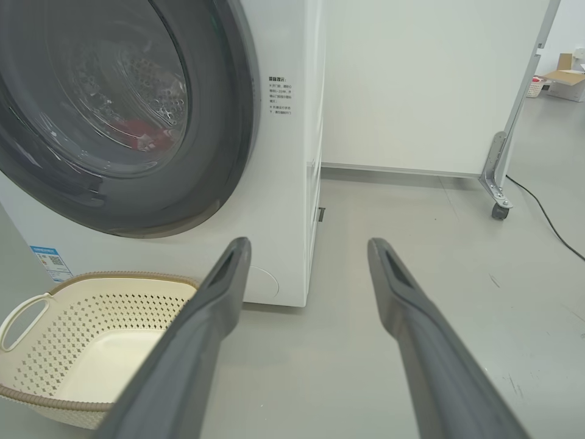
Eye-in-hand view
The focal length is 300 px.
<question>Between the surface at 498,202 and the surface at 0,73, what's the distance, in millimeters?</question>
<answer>Estimated: 1108 mm.</answer>
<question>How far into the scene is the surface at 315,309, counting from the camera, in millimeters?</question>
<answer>About 609 mm from the camera.</answer>
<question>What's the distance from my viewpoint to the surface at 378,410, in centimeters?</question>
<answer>I'd estimate 44.5 cm.</answer>
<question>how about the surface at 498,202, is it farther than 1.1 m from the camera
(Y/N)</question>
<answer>N</answer>
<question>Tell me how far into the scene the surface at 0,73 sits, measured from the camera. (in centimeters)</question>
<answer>About 40.5 cm.</answer>
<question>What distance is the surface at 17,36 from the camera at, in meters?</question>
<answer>Its depth is about 0.394 m.</answer>
